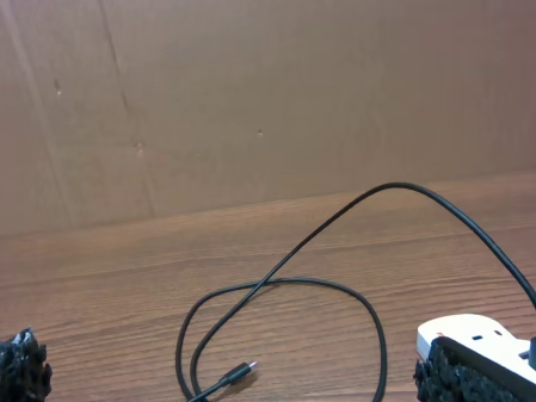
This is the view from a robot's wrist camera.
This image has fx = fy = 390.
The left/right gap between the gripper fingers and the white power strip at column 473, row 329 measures 0.179 m right.
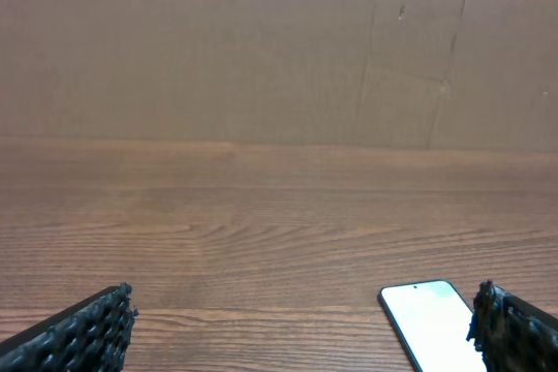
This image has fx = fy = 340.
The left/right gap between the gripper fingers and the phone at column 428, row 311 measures 0.122 m right.
